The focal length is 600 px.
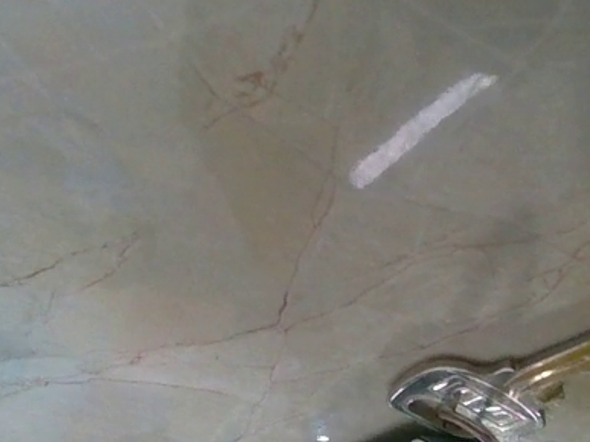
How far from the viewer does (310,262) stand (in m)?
0.081

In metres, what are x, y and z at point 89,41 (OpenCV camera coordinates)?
(-0.021, -0.018, 0.064)

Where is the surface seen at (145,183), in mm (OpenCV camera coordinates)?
(-18, -5, 78)

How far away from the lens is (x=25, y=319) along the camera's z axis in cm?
11.3

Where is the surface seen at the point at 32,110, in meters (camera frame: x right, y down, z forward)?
(-0.030, -0.013, 0.073)

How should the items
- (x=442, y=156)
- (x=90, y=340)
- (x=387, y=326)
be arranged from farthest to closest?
(x=90, y=340)
(x=387, y=326)
(x=442, y=156)

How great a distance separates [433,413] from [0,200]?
0.075 meters

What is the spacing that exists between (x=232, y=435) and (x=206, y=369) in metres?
0.028

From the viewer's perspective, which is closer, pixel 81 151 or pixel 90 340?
pixel 81 151

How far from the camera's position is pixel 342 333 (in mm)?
92

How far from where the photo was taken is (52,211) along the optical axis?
86 mm

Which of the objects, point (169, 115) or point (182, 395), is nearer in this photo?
point (169, 115)

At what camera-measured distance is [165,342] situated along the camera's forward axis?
10.7 cm

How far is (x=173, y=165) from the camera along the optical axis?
0.243ft

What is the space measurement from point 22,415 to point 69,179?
0.321 ft

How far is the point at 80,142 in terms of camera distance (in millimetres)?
75

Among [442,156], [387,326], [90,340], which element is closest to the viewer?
[442,156]

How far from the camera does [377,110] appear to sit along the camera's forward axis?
6.1 cm

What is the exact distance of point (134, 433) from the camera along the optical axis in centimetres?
14.5

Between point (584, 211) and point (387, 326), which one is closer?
point (584, 211)

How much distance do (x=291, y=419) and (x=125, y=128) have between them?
7.2 centimetres

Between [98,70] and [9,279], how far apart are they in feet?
0.172

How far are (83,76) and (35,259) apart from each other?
0.041m
